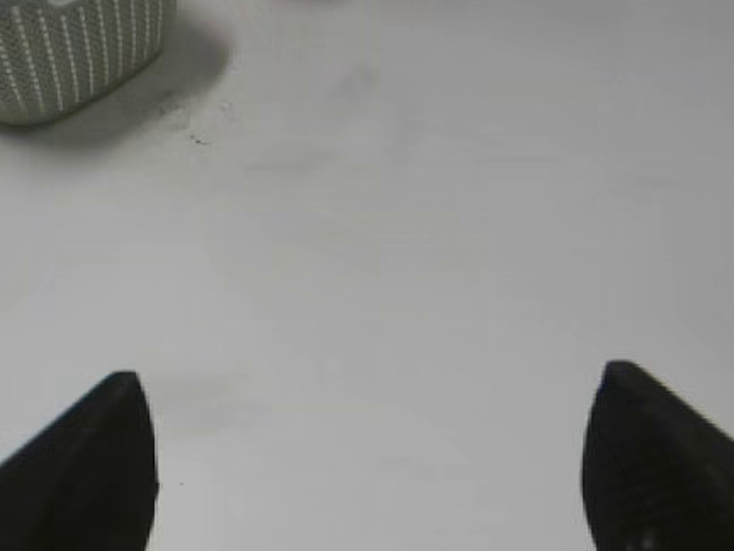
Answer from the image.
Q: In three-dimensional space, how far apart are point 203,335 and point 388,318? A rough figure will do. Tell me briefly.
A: Between point 203,335 and point 388,318, the distance is 8 cm.
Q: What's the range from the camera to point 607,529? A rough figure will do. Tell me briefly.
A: From the viewpoint of this photo, point 607,529 is 11 cm away.
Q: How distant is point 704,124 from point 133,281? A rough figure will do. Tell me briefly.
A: Point 133,281 and point 704,124 sit about 31 cm from each other.
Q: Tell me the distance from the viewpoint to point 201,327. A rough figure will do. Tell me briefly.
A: Along the camera's viewing axis, point 201,327 is 36 cm out.
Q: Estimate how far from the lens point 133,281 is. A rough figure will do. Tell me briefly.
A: The estimated depth of point 133,281 from the camera is 37 cm.
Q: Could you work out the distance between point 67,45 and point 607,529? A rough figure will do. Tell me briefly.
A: The direct distance between point 67,45 and point 607,529 works out to 36 cm.
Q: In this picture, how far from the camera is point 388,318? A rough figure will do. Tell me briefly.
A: Measured from the camera, point 388,318 is 37 cm away.
